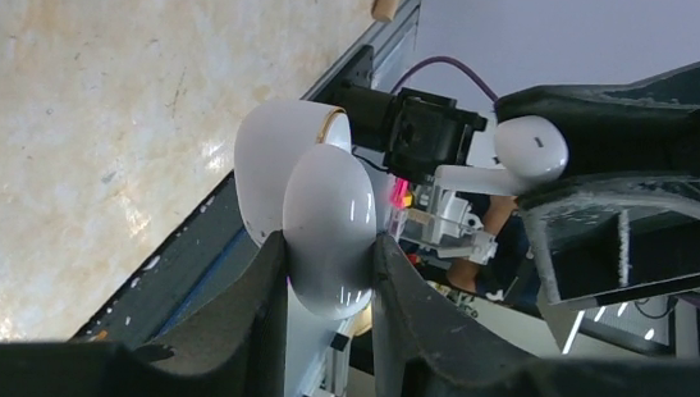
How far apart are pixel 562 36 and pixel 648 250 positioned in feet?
2.14

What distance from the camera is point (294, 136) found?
0.14 metres

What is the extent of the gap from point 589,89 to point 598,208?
31mm

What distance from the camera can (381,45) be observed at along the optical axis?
69.9 centimetres

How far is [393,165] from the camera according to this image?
54.3 centimetres

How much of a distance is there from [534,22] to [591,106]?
682 millimetres

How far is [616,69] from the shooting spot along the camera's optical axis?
2.464 ft

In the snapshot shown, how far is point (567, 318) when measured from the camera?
1160 mm

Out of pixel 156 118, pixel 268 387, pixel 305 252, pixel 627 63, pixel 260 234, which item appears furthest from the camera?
pixel 627 63

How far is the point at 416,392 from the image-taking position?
0.238 feet

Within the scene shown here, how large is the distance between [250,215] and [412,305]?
3.06 inches

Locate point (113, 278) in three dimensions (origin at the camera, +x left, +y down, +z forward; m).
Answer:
(0.144, 0.048, 0.332)

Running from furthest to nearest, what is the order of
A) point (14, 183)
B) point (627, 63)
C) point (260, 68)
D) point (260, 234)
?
point (627, 63)
point (260, 68)
point (14, 183)
point (260, 234)

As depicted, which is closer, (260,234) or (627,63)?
(260,234)

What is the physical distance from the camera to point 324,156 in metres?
0.13

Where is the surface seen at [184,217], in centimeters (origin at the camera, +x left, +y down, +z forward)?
(11.6, 1.3, 38.7)

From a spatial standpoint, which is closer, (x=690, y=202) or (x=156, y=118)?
(x=690, y=202)

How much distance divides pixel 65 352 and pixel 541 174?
0.11 meters

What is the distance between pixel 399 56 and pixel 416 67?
3.0cm

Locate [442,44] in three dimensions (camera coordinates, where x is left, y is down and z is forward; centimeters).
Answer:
(-14.0, -23.6, 83.9)

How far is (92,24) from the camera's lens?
0.833ft

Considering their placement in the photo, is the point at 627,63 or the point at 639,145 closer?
the point at 639,145

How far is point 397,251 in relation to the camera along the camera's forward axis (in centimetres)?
13.0
